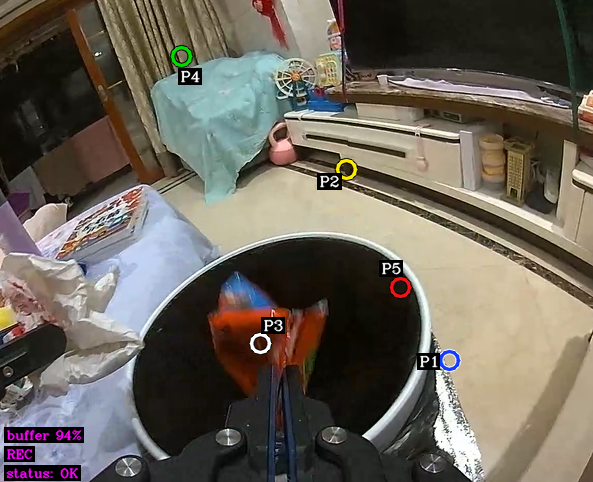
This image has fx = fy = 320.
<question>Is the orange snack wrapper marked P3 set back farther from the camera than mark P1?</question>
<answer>No.</answer>
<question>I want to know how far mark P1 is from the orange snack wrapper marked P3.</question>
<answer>Just about 69.6 centimetres.</answer>
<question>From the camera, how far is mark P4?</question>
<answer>Approximately 228.6 centimetres.</answer>
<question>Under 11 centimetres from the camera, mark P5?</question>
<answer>No.</answer>
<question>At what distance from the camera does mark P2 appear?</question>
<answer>Roughly 163.5 centimetres.</answer>
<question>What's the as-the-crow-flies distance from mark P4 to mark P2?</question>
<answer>~183.1 centimetres</answer>
